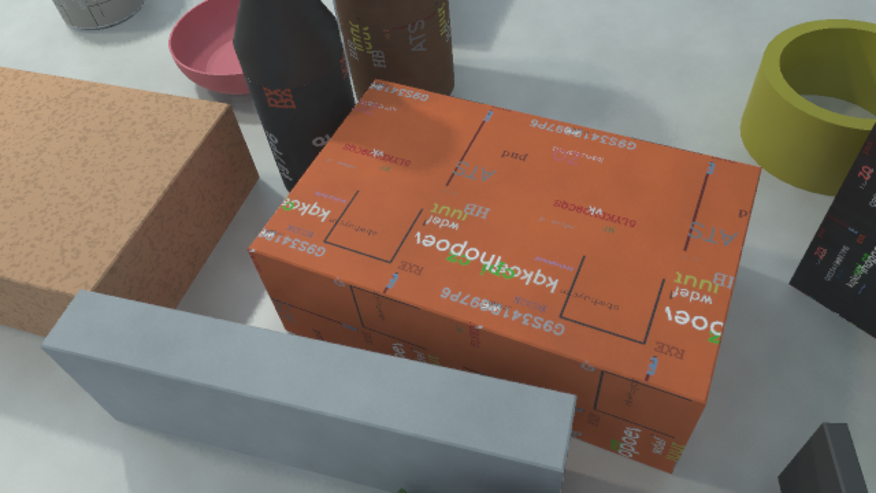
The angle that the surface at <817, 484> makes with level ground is 90°.
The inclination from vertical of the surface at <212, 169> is 0°.
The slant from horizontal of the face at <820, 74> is 90°.
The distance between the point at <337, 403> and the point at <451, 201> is 10.5 cm.
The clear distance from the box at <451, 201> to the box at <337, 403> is 1.4 cm.
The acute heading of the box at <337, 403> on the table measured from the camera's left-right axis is 16°.
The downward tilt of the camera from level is 51°.
